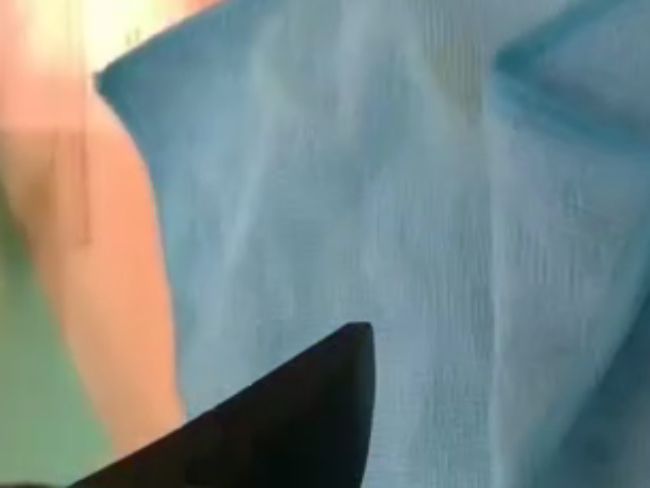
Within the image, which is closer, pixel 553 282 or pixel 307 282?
pixel 553 282

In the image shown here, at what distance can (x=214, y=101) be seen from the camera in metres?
0.226

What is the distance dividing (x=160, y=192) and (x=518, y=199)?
5.61 inches

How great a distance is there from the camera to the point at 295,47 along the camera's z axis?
0.654 feet

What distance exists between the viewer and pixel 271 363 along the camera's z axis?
0.198 meters

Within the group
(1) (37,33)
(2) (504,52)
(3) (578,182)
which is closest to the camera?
(3) (578,182)

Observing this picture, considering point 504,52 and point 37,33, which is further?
point 37,33

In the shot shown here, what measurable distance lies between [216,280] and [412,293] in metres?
0.076

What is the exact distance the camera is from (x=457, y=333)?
0.154 m

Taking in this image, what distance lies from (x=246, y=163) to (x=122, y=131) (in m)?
0.074

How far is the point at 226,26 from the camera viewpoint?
220mm

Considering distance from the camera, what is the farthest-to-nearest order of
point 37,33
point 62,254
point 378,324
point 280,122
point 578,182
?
point 37,33, point 62,254, point 280,122, point 378,324, point 578,182

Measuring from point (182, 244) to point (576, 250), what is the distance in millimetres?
141

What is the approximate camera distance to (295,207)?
0.640 ft

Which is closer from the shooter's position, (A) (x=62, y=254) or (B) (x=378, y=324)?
(B) (x=378, y=324)

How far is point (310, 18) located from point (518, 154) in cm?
8.5

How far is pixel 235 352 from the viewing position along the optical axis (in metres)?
0.210

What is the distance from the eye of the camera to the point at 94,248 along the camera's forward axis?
274 millimetres

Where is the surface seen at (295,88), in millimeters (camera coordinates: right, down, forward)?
(-8, -44, 198)

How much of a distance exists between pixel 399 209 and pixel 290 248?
4.0 cm

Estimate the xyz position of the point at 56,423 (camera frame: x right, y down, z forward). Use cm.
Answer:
(-9.9, 6.7, 28.4)

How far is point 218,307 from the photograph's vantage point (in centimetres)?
21.7

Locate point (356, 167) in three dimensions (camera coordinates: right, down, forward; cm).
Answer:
(0.9, -2.0, 17.9)
